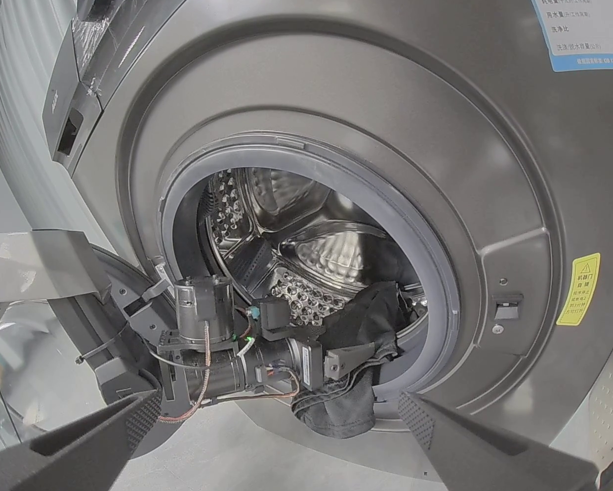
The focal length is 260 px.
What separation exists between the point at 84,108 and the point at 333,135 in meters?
0.267

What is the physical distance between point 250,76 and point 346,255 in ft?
1.559

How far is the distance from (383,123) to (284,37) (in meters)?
0.072

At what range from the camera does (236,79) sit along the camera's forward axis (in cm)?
14.5

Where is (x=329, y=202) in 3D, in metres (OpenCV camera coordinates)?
(0.045, -0.084, 0.503)

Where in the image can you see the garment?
(370, 318)

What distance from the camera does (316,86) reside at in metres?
0.132

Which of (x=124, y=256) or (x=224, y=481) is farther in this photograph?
(x=224, y=481)

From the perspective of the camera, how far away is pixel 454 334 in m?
0.177

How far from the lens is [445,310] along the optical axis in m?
0.171

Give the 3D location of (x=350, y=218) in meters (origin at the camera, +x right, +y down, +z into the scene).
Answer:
(0.088, -0.054, 0.507)

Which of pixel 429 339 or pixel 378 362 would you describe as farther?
pixel 378 362

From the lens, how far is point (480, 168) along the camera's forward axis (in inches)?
4.73

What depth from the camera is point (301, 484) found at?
431mm

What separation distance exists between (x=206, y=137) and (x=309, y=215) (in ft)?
1.205

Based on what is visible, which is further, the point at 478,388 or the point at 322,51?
the point at 478,388

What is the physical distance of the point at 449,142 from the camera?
0.396 feet

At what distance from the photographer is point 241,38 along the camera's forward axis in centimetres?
12.6
